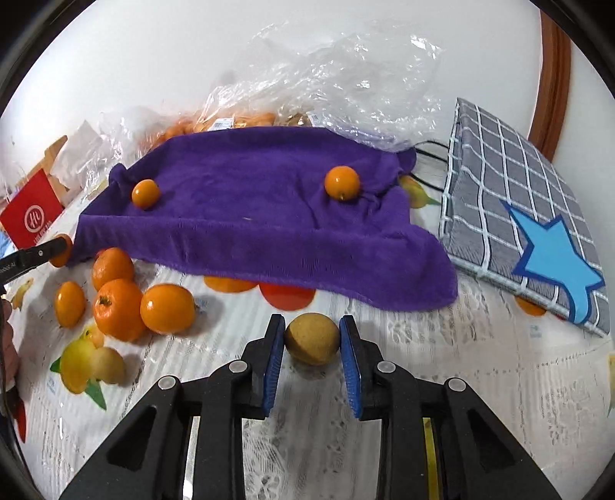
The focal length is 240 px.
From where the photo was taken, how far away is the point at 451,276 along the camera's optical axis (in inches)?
5.39

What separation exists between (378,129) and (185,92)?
466mm

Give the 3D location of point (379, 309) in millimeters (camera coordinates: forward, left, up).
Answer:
(140, -42, -29)

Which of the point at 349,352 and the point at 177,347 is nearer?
the point at 349,352

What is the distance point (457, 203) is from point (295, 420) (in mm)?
212

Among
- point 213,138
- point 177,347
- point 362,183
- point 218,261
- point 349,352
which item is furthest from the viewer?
point 213,138

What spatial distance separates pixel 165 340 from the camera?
12.5 centimetres

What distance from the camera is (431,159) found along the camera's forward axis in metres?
0.29

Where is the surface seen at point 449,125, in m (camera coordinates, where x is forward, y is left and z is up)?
(0.367, -0.282, 0.281)

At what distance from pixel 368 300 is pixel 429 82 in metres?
0.26

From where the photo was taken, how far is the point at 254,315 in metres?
0.14

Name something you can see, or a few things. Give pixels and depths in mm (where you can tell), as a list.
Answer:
- blue star (538, 230)
- small yellow-brown fruit (312, 339): 106 mm

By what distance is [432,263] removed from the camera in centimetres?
12.8

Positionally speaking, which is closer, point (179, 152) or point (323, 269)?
point (323, 269)

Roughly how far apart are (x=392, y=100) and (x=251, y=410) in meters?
0.33

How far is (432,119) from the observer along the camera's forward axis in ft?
0.72

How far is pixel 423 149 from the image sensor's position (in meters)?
0.29

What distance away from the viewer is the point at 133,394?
0.10m
